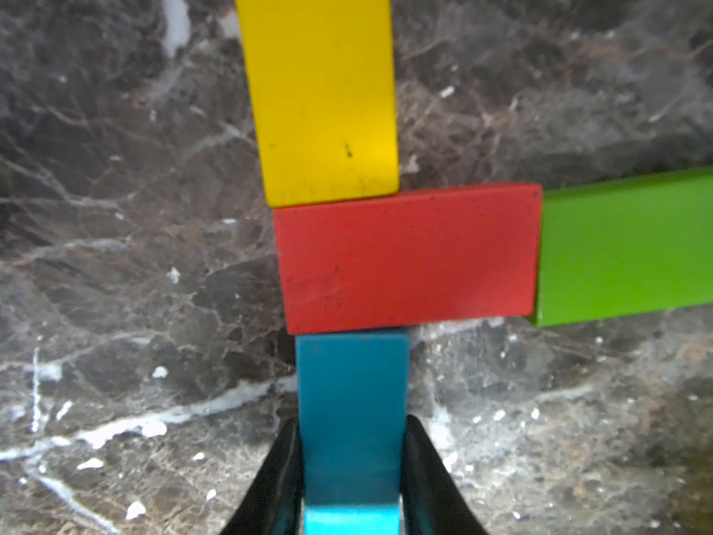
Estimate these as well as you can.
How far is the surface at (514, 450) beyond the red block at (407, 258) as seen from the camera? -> About 36 mm.
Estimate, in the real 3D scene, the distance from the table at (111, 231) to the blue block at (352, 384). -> Just about 76 mm.
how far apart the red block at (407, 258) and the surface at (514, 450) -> 81 mm or so.
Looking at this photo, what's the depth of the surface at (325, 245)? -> The depth is 67 mm.
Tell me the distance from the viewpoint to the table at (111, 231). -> 80 mm.
